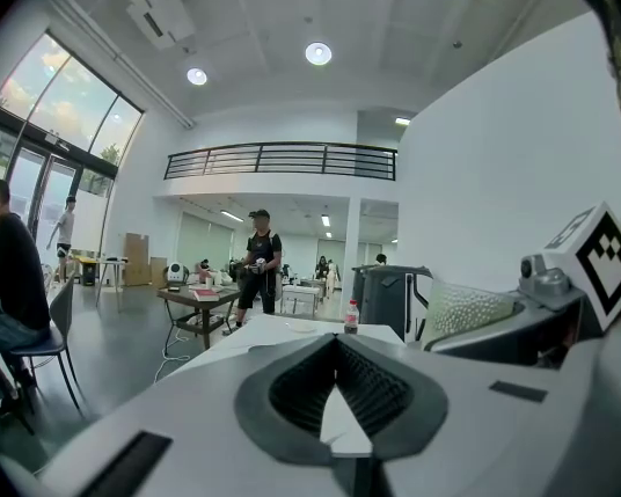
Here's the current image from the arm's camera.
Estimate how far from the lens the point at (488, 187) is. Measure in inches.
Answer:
It's roughly 35.4 in from the lens.
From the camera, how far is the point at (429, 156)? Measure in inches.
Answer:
It's 72.0 in away.
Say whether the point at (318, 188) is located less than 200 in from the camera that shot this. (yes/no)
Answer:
yes
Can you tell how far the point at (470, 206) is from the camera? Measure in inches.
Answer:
Depth: 44.0 in.
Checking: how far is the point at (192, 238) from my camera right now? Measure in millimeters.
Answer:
I'd say 5631 mm.
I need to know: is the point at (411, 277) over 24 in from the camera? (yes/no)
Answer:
yes
